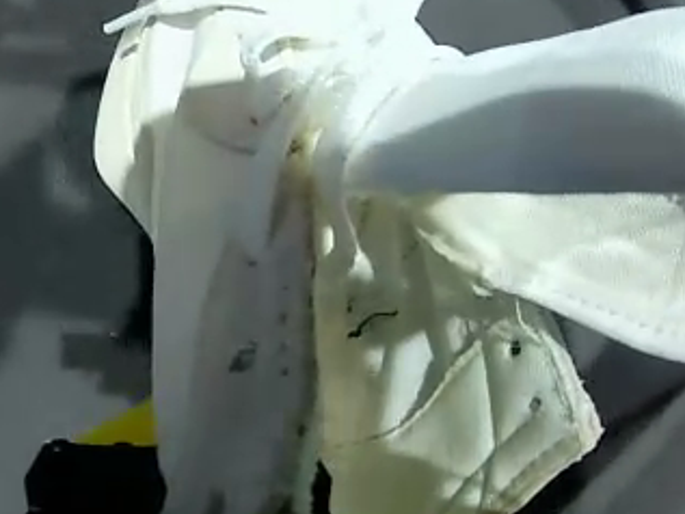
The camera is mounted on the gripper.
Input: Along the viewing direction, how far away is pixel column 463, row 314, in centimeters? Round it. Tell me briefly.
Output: Pixel column 463, row 314 is at a depth of 22 centimeters.
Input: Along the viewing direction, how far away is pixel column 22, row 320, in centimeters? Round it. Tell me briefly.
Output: Pixel column 22, row 320 is at a depth of 17 centimeters.
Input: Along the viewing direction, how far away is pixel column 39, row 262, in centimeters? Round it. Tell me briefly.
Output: Pixel column 39, row 262 is at a depth of 17 centimeters.
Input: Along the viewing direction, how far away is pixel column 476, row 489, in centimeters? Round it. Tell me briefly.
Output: Pixel column 476, row 489 is at a depth of 22 centimeters.
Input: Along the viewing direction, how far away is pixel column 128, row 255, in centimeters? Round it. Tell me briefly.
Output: Pixel column 128, row 255 is at a depth of 18 centimeters.
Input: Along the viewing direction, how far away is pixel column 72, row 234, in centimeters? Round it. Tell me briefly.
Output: Pixel column 72, row 234 is at a depth of 18 centimeters.
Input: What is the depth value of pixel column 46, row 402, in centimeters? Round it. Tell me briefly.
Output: Pixel column 46, row 402 lies at roughly 17 centimeters from the camera.
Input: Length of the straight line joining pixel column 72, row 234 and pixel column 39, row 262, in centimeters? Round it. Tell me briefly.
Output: A string stretched from pixel column 72, row 234 to pixel column 39, row 262 would measure 2 centimeters.
